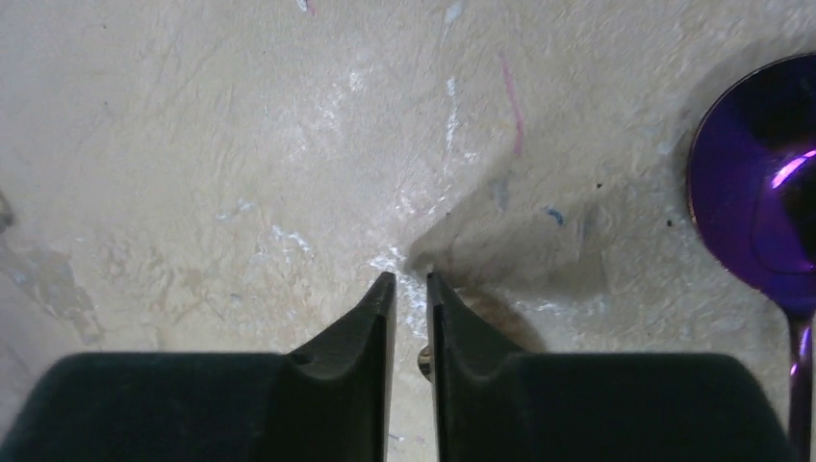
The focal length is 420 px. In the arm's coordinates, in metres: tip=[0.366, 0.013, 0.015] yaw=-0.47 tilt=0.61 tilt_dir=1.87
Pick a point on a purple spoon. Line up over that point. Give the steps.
Purple spoon: at (752, 159)
Spot straight below the gripper: (417, 273)
Offset right in the picture ≈ 0.083 m
Offset up in the picture ≈ 0.058 m
Picture right, in the arm's axes = (cos(yaw), sin(yaw)) = (cos(-0.47), sin(-0.47)) = (0.892, -0.453)
Picture up, in the arm's axes = (-sin(yaw), cos(yaw)) = (0.453, 0.892)
Move = offset right · picture right + offset up · picture up = 0.083 · (0.892, -0.453) + 0.058 · (0.453, 0.892) = (0.100, 0.014) m
Goal = tip + move = (0.366, 0.013) + (0.100, 0.014) = (0.466, 0.027) m
Length of the move = √(0.100² + 0.014²) = 0.101 m
Lined up already (within 0.02 m)? 0.101 ≥ 0.02, so no
